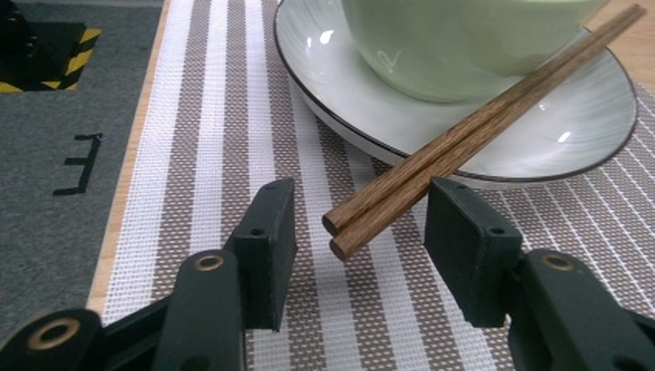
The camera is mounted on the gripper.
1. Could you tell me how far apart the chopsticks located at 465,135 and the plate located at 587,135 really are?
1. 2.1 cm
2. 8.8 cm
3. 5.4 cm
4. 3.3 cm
2. 8.8 cm
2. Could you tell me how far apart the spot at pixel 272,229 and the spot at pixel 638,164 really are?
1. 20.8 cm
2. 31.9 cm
1. 20.8 cm
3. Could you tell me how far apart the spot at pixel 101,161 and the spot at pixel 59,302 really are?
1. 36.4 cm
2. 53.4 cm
1. 36.4 cm
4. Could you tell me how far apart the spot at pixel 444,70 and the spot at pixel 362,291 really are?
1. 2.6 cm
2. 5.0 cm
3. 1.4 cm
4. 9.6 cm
4. 9.6 cm
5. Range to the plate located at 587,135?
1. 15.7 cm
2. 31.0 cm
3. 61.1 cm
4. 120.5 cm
1. 15.7 cm
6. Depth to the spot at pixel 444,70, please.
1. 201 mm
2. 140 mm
2. 140 mm
